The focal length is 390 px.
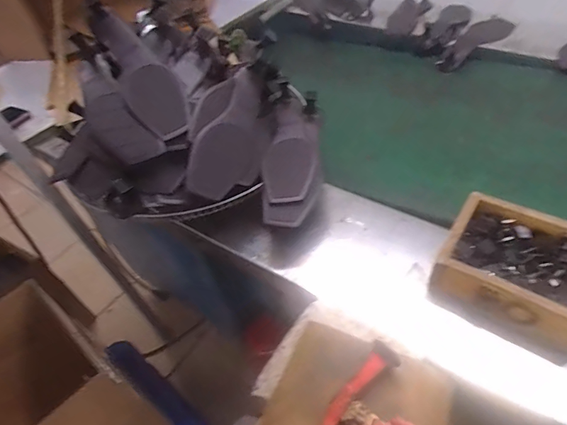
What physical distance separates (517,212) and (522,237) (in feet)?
0.116

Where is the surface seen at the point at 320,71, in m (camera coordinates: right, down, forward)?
(0.112, -0.427, 1.193)

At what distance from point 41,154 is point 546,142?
1.048 meters

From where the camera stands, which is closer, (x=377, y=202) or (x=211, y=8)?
(x=377, y=202)

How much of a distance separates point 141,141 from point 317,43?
0.829 m

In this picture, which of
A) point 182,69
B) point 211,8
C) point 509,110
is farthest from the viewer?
point 211,8

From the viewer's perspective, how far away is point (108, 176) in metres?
0.560

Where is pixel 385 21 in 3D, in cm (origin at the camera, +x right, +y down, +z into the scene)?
(28.2, -52.9, 107.8)

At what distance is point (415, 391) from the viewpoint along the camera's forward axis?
1.391ft

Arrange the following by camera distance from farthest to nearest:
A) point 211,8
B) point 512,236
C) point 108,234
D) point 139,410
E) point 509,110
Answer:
1. point 108,234
2. point 211,8
3. point 509,110
4. point 139,410
5. point 512,236

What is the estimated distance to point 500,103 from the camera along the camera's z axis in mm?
808

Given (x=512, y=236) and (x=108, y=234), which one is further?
(x=108, y=234)

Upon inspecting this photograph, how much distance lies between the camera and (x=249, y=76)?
61.7 cm

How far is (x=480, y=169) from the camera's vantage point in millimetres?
681

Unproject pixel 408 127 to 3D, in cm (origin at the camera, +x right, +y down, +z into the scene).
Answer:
(25.4, -17.3, 78.6)

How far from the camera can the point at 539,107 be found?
77.6 centimetres

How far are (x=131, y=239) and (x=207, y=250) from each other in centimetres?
25.0

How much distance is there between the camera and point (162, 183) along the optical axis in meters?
0.559

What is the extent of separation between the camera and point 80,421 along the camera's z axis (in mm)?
658

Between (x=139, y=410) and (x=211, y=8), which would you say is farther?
(x=211, y=8)

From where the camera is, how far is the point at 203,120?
56.2cm

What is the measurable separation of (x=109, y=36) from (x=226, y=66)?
0.640ft

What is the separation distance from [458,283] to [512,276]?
8.7 centimetres
